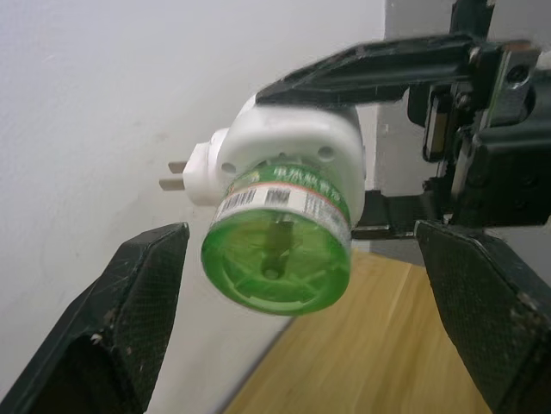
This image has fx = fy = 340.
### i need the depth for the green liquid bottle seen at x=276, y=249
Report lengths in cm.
Around 9.1 centimeters.

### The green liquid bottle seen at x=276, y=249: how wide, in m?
It's about 0.040 meters across.

